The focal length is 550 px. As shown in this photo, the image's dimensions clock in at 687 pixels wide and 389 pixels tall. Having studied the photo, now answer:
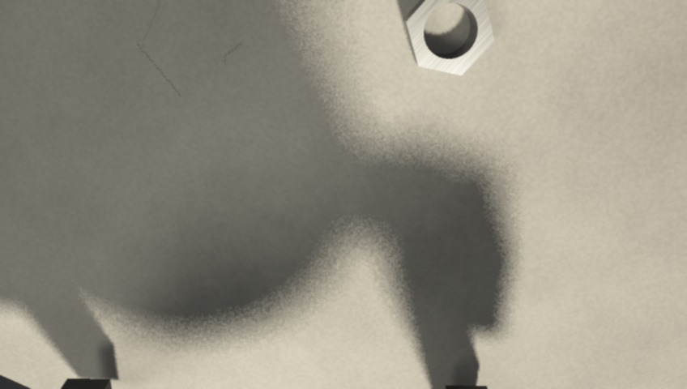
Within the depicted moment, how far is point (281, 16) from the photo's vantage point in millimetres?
95

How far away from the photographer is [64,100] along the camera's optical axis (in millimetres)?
101

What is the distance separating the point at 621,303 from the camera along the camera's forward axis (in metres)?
0.114

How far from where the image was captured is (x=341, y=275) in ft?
0.372

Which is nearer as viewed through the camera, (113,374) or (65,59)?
(65,59)

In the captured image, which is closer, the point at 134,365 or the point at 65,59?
the point at 65,59

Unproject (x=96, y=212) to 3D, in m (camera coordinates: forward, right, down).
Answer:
(0.110, -0.049, 0.004)

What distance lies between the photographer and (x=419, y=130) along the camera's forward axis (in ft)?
0.334

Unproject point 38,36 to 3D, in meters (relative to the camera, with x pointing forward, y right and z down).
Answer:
(0.097, -0.054, -0.028)

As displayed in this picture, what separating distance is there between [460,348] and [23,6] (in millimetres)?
108

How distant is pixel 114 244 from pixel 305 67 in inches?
2.11

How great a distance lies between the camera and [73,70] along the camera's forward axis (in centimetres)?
9.9

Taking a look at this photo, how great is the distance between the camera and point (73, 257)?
4.47 inches

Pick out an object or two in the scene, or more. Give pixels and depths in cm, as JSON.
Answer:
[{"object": "nut", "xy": [462, 54], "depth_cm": 9.1}]

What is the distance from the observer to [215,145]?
0.104 metres

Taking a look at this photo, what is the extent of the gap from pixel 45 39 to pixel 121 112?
0.057 ft
